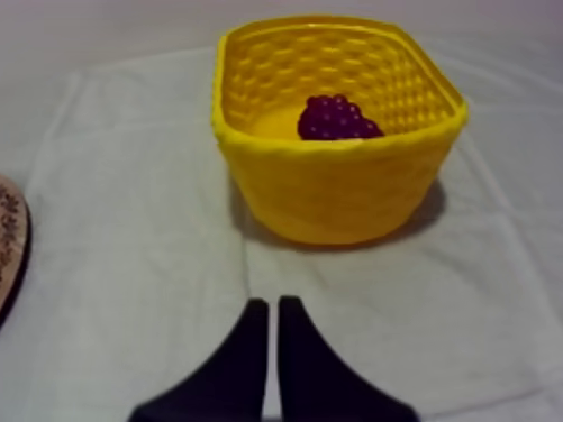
viewer distance to pixel x=6, y=275 (meters) = 0.308
depth reading for pixel x=552, y=301 (meters) = 0.278
camera-to-pixel x=173, y=119 distance (meters) = 0.466
farther one between pixel x=289, y=120 and pixel x=400, y=235 = pixel x=289, y=120
farther from lens, pixel x=233, y=208 or pixel x=54, y=66 = pixel x=54, y=66
